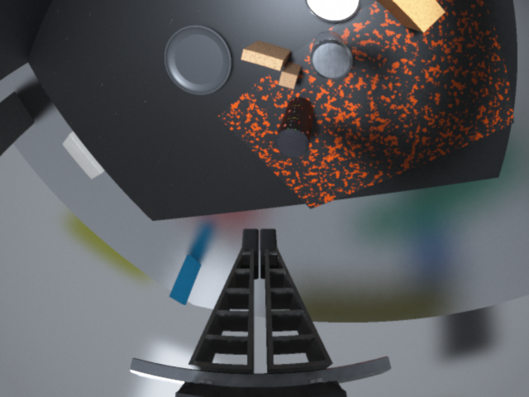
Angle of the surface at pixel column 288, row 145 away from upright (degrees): 90 degrees
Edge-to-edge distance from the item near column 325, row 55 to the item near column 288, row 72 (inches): 1.5 inches
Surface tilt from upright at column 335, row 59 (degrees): 90 degrees
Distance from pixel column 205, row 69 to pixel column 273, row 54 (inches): 6.8 inches
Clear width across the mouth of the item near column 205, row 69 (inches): 5.6 inches
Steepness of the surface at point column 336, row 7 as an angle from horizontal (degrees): 0 degrees
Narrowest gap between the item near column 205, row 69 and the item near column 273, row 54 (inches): 1.8 inches
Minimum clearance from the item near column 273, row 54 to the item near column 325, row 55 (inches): 1.6 inches
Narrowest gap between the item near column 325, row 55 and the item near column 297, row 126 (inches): 3.5 inches
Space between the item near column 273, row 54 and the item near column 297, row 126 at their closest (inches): 3.1 inches
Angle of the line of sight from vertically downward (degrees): 50 degrees
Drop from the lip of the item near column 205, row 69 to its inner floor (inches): 0.4 inches
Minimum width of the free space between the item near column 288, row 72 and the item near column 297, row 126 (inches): 1.6 inches
